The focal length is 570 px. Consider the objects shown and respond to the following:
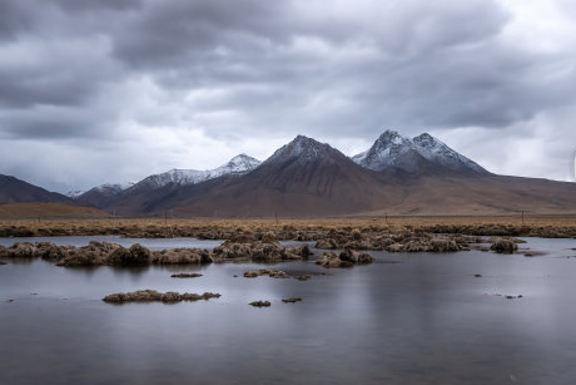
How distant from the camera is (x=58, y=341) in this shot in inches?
447

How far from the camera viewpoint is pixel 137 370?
909 centimetres

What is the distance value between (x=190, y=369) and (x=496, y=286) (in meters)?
12.4

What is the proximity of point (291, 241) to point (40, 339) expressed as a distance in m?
37.0

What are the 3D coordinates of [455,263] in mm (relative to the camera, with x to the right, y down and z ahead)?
(7867, 3387, 26254)

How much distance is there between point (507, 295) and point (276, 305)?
673cm

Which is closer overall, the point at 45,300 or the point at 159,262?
the point at 45,300

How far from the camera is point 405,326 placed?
12.0 m

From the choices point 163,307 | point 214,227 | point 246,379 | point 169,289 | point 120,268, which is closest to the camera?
point 246,379

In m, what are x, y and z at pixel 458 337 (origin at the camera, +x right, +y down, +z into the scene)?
(3.29, 2.80, 10.78)

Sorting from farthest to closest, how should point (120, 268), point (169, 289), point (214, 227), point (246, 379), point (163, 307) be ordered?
point (214, 227) > point (120, 268) > point (169, 289) > point (163, 307) > point (246, 379)

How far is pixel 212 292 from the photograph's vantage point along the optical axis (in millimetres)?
17287

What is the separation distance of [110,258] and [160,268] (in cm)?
379

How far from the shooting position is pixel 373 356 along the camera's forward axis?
31.4 ft

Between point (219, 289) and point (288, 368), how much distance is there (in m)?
9.71

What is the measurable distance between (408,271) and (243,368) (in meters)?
15.3

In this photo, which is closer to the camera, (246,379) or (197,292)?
(246,379)

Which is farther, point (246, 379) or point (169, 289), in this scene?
point (169, 289)

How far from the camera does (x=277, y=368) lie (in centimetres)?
898

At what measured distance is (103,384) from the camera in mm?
8458

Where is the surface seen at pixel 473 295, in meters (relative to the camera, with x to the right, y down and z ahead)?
(5.45, 3.03, 16.34)

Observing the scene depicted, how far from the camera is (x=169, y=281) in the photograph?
20.7m

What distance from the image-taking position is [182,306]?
1514cm
